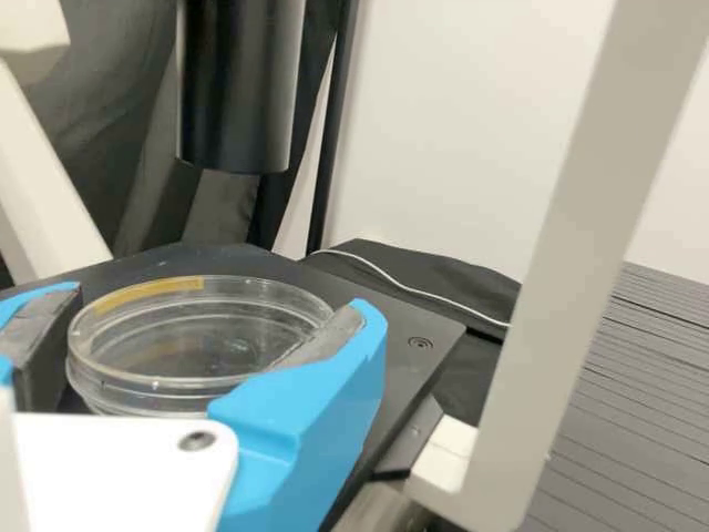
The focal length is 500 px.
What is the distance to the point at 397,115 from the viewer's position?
3.315 ft

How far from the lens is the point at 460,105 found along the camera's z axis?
0.940 m

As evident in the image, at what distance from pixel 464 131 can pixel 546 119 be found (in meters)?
0.146

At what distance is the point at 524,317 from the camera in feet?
0.494

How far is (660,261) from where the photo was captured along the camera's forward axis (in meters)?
0.825

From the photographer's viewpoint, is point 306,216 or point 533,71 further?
point 306,216

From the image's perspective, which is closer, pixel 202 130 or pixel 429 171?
pixel 202 130

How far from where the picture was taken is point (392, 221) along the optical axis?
105.9 centimetres

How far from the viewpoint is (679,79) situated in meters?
0.119

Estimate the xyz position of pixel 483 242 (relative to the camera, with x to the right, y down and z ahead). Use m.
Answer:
(0.253, -0.045, 0.977)

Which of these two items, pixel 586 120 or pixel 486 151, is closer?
pixel 586 120

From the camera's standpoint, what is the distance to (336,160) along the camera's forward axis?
110.3cm

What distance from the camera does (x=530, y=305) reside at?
14.9cm

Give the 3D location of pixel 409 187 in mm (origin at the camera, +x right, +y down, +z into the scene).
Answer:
(114, -159, 1027)

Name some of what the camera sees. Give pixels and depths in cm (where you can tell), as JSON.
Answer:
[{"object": "dark tube", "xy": [237, 83], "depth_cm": 19.7}, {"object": "clear round petri dish", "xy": [237, 345]}]

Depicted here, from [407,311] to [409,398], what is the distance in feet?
0.266

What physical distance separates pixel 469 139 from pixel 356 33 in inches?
12.85

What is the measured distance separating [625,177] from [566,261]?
0.086ft
